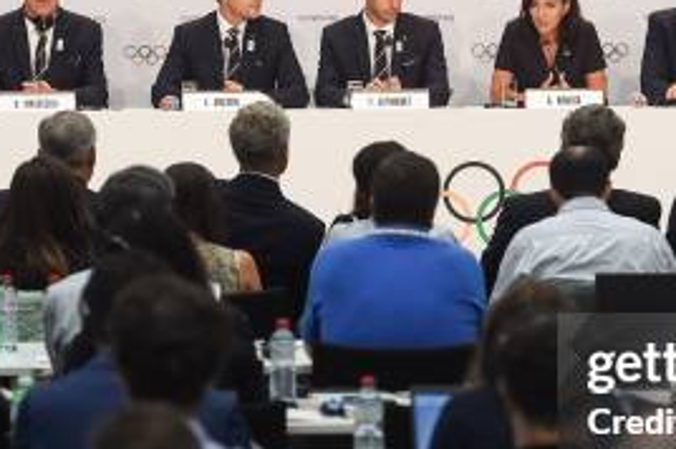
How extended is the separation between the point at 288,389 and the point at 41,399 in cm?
429

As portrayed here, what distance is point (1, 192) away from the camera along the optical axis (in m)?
19.3

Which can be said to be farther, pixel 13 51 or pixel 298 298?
pixel 13 51

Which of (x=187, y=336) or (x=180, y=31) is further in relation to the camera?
(x=180, y=31)

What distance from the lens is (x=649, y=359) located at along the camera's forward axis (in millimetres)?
14051

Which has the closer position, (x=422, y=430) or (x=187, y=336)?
(x=187, y=336)

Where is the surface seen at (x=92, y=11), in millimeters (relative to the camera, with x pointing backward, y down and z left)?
(-27180, -1148, 1324)

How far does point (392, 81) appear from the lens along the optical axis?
2303 cm

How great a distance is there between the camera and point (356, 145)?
2238 centimetres

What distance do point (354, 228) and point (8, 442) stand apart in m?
4.13

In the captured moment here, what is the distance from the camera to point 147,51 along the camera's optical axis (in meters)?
27.2

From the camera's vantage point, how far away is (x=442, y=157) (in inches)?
876

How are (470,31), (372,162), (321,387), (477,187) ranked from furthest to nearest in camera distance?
(470,31), (477,187), (372,162), (321,387)

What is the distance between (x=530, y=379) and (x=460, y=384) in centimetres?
547

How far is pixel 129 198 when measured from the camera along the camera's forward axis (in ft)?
47.5

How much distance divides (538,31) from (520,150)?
206cm

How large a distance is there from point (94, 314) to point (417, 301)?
3.66m

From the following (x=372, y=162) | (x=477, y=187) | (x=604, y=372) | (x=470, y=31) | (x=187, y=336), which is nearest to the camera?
(x=187, y=336)

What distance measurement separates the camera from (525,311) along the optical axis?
34.8ft

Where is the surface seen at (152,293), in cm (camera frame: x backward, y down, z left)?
(-942, 13, 35)

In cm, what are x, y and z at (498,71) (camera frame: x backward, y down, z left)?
(-2396, -73, -76)

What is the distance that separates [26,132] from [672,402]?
33.9 ft

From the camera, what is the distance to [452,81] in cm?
2731
